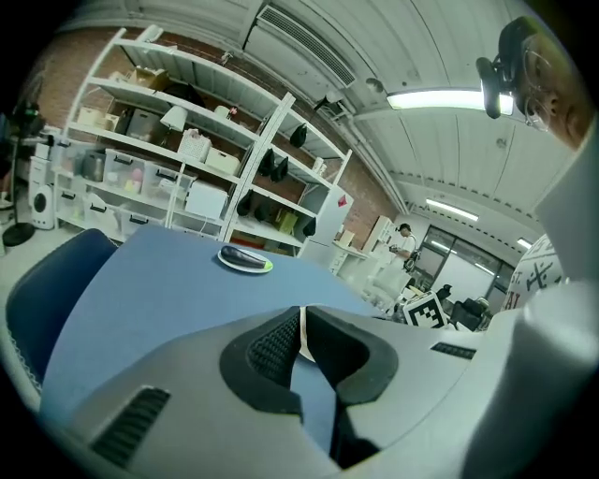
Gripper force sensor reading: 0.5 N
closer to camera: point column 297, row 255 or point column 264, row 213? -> point column 264, row 213
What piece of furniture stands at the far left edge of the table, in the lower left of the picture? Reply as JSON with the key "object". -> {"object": "chair"}
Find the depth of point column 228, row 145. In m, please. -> 1.42
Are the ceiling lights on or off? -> The ceiling lights are on.
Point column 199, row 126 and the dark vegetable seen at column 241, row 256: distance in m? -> 1.77
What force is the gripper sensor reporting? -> 0.5 N
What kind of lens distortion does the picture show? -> Wide-angle fisheye distortion
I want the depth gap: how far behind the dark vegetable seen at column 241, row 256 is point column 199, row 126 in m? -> 0.75
